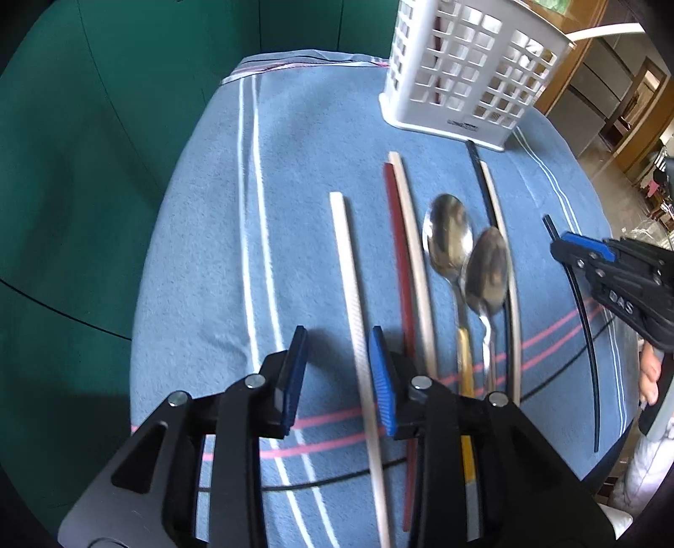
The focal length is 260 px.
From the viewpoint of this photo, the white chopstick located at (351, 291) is fourteen centimetres away.
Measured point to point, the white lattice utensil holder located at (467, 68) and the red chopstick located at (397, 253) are sixteen centimetres apart.
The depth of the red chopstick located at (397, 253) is fifteen centimetres.
